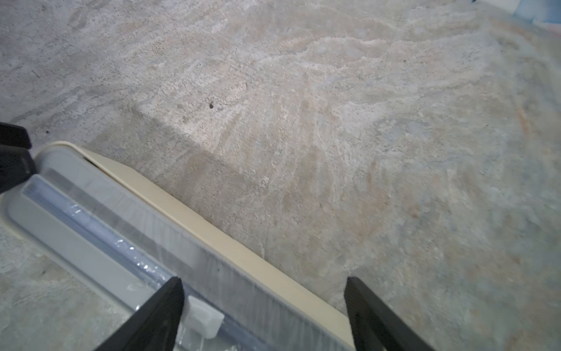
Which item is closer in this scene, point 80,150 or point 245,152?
point 80,150

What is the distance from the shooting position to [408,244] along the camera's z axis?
179 mm

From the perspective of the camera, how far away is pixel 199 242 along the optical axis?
0.371 feet

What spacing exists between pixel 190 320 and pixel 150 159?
13.2cm

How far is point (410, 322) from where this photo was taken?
0.168 metres

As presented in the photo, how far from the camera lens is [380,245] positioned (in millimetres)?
177

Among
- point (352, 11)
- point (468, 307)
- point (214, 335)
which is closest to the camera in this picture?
point (214, 335)

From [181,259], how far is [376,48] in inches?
10.14

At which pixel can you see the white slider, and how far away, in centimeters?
[203, 316], 10.2 centimeters

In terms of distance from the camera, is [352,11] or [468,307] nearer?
[468,307]

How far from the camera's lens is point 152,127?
184mm

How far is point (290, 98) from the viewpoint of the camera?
0.642ft

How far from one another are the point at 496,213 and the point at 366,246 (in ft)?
0.439

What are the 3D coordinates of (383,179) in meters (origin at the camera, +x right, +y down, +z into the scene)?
(0.110, 0.004, 0.188)

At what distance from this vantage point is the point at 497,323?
17.2cm

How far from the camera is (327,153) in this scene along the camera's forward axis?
0.189 meters

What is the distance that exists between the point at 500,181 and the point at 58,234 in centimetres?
35.8

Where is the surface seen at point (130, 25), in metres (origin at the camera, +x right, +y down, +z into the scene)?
(-0.141, -0.142, 0.200)
